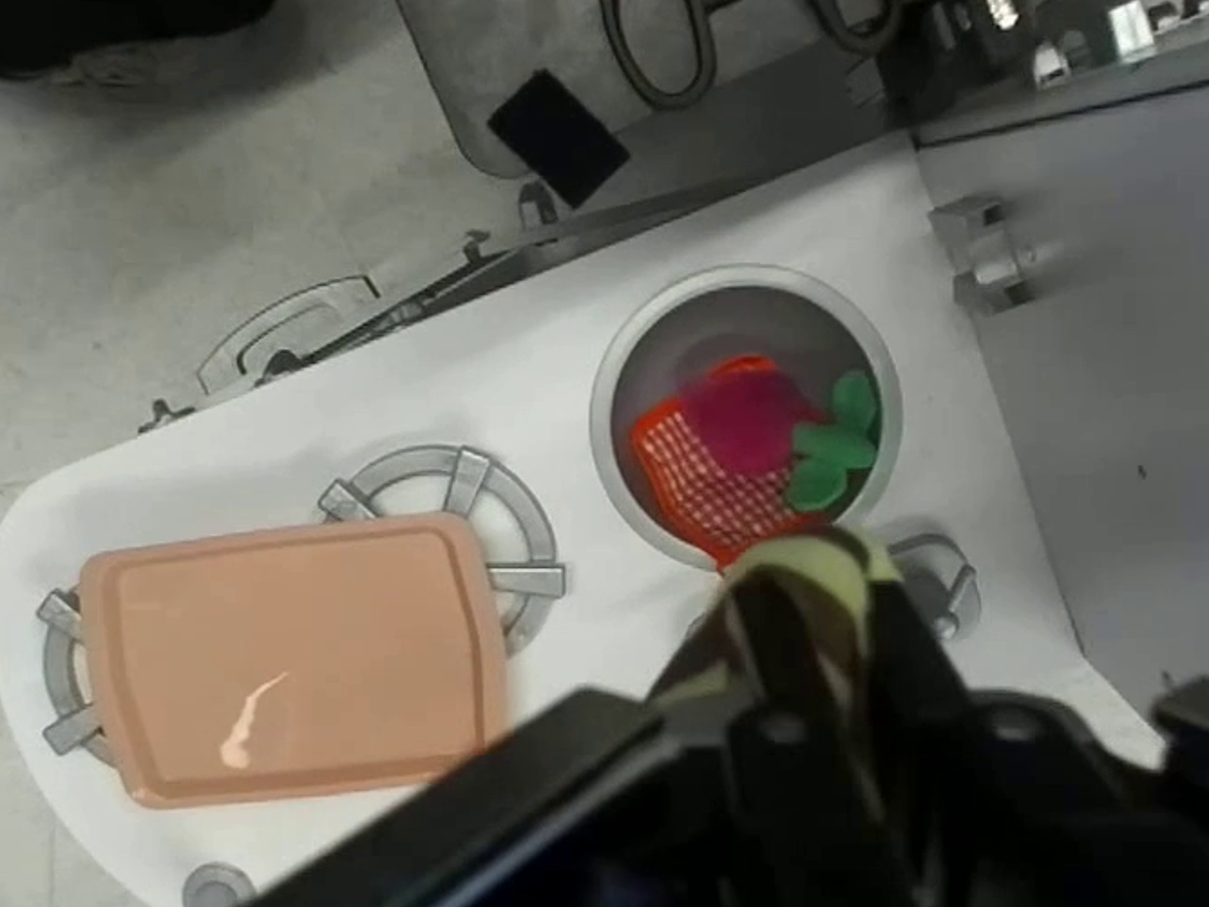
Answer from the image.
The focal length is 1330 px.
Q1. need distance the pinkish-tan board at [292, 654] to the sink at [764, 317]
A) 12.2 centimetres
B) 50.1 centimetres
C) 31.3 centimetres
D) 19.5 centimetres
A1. C

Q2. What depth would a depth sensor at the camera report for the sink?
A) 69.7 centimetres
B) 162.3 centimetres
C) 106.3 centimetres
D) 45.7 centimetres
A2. A

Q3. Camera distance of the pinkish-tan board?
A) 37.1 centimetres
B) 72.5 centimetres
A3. B

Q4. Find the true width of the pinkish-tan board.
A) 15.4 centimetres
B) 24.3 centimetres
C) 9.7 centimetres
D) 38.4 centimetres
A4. A

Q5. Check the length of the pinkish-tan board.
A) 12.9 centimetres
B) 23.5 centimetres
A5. B

